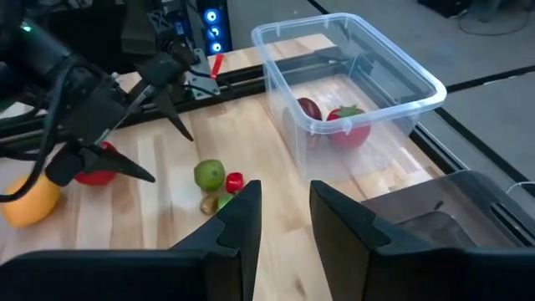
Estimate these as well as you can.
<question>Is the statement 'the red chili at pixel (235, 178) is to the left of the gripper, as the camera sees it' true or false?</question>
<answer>True.</answer>
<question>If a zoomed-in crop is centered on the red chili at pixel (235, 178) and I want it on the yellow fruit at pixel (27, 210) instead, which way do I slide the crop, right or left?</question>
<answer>Left.</answer>
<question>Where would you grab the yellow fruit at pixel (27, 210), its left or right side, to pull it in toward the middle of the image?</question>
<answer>Right.</answer>
